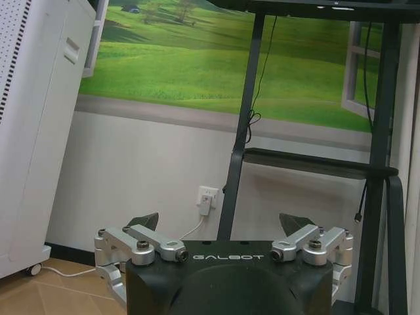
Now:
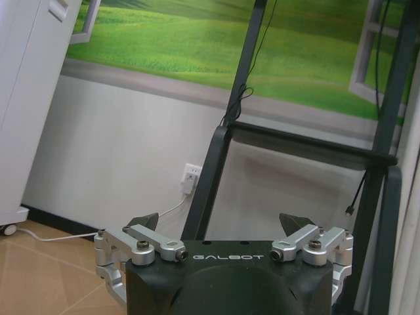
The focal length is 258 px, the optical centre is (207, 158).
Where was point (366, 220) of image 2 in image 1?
[373, 224]
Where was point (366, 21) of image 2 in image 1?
[349, 44]
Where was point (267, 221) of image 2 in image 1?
[281, 233]
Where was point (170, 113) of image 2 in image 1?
[180, 140]
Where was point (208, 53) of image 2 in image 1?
[210, 81]
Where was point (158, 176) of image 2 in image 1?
[174, 201]
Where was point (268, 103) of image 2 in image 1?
[270, 123]
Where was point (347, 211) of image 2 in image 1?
[356, 218]
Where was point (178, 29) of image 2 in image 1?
[179, 59]
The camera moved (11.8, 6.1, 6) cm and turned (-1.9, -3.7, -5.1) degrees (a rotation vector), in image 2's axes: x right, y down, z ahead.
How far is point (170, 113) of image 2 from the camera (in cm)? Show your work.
In image 1: (180, 140)
Lens distortion: small
Corrected for the turn = (180, 140) rotated by (1.9, 3.7, 5.1) degrees = (199, 130)
Shift in x = 199 - 170 = 29 px
Pixels from centre = 199 - 207 = -8 px
Depth = (focal length * move right - pixels from centre * move ahead) / shift = (258 * 11.8 - (-8) * 6) / 29 = (3044.4 - (-48)) / 29 = 3092.4 / 29 = 106.6 cm
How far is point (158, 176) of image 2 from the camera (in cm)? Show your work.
In image 1: (174, 201)
Lens distortion: small
Corrected for the turn = (174, 201) rotated by (1.9, 3.7, 5.1) degrees = (188, 190)
Shift in x = 188 - 158 = 30 px
Pixels from centre = 188 - 207 = -19 px
Depth = (focal length * move right - pixels from centre * move ahead) / shift = (258 * 11.8 - (-19) * 6) / 30 = (3044.4 - (-114)) / 30 = 3158.4 / 30 = 105.3 cm
